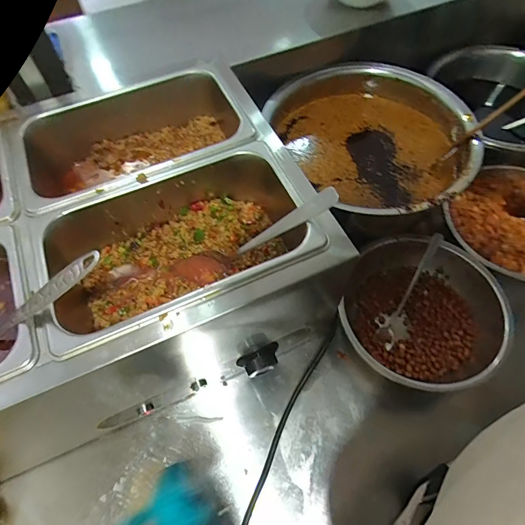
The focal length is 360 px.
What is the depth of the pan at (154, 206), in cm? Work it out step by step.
Opposite edges: (47, 347), (327, 237)
Actual span ≈ 31.7 cm
Span in pixels = sqrt((327 - 47)^2 + (347 - 237)^2) = 301 px
Depth = focal length * actual span / span in pixels = 360 * 31.7 / 301 = 37.9 cm
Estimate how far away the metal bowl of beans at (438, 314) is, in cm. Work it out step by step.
Opposite edges: (337, 312), (512, 312)
Actual span ≈ 23.9 cm
Span in pixels = 512 - 337 = 175 px
Depth = focal length * actual span / span in pixels = 360 * 23.9 / 175 = 49.2 cm
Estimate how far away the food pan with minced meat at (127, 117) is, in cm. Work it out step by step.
Opposite edges: (17, 173), (234, 102)
Actual span ≈ 28.2 cm
Span in pixels = sqrt((234 - 17)^2 + (173 - 102)^2) = 228 px
Depth = focal length * actual span / span in pixels = 360 * 28.2 / 228 = 44.5 cm
